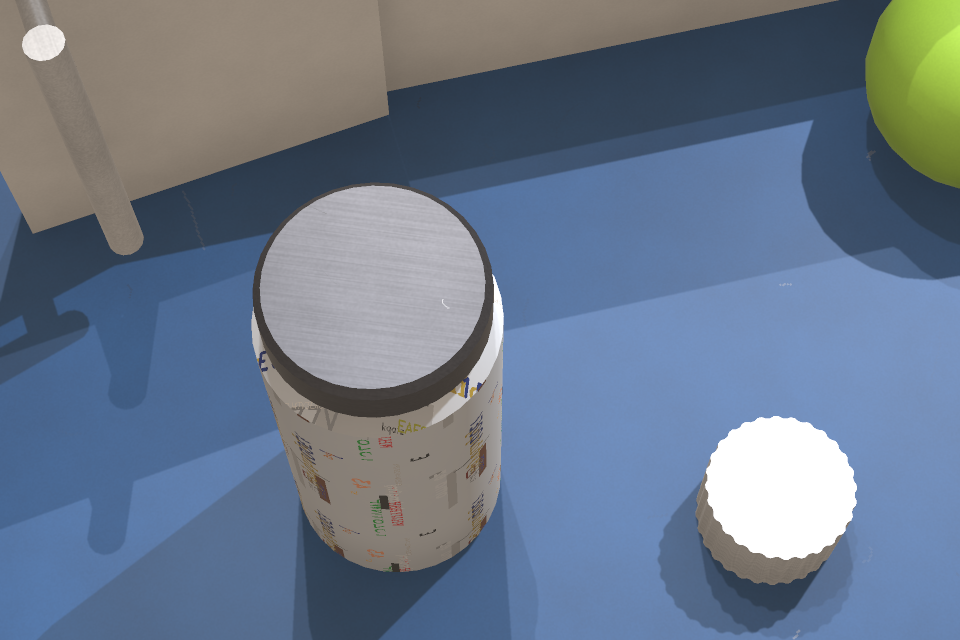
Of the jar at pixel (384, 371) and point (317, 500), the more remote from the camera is point (317, 500).
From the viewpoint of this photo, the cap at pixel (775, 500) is 50.3 cm away.
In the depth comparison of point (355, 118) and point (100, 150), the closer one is point (100, 150).
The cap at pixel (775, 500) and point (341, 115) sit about 19.4 cm from each other.
